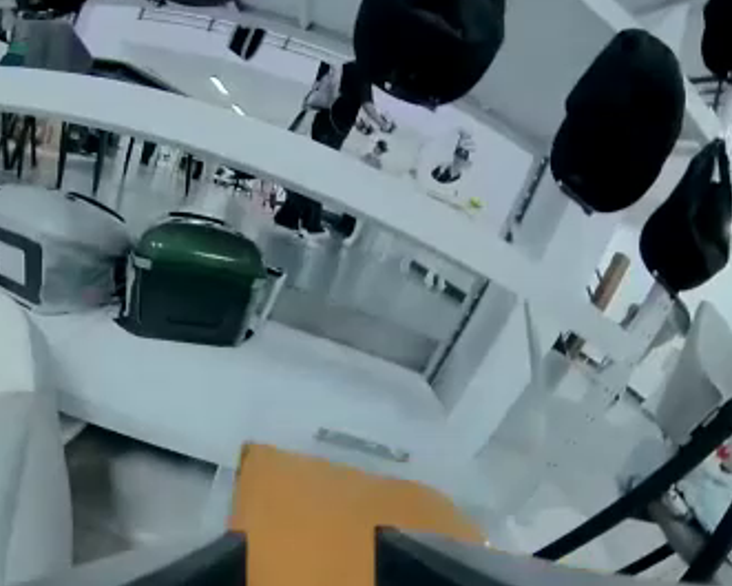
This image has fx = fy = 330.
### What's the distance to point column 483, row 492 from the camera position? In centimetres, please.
The depth is 63.3 centimetres.

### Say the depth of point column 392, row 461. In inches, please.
21.3 inches or so.

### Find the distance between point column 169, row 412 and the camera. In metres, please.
Around 0.460 metres.

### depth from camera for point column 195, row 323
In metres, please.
That's 0.671 metres.

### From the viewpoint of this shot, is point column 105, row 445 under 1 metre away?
yes

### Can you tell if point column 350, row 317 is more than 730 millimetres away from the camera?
yes

